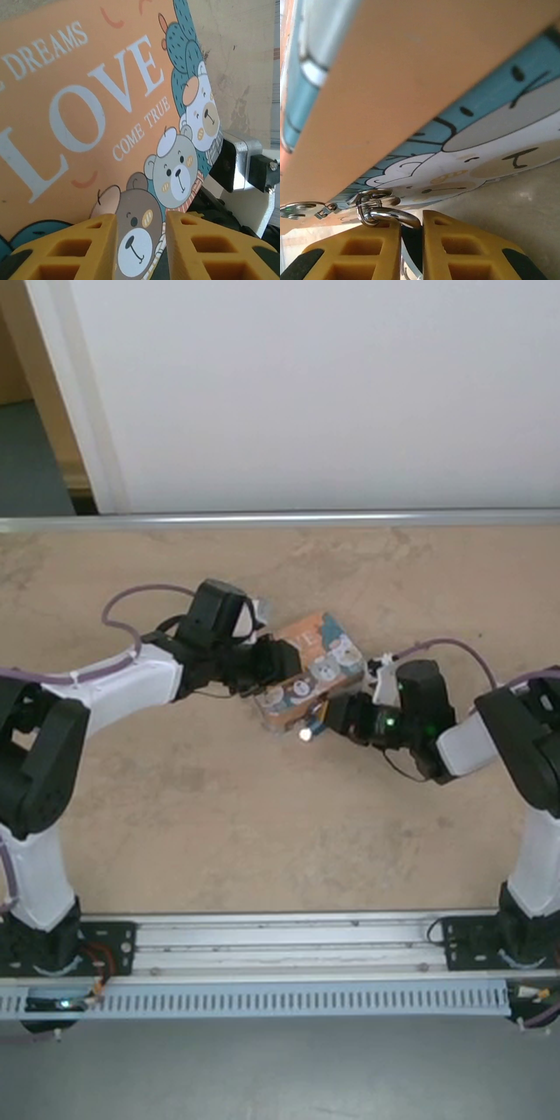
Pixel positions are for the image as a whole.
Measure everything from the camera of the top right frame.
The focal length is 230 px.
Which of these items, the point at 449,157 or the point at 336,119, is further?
the point at 449,157

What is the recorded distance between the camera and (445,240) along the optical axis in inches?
2.84

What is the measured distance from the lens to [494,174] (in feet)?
0.27

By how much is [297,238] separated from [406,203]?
0.41m

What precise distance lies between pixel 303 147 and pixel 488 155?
0.05 metres

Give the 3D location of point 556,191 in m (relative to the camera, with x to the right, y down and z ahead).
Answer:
(0.041, 0.016, 0.071)

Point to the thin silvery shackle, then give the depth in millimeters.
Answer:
(387, 216), 82 millimeters

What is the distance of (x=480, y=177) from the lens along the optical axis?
83mm

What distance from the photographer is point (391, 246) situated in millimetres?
66

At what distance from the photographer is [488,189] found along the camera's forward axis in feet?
0.30

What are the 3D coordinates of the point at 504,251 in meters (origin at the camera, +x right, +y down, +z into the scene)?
(0.023, 0.030, 0.064)

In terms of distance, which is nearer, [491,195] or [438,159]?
[438,159]

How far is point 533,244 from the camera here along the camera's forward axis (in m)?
0.07

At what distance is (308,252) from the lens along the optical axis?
0.06 m

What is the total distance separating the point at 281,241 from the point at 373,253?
71.4cm

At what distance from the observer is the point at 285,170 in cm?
6.0

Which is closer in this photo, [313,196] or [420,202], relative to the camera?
[313,196]

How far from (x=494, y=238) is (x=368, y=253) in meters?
0.04
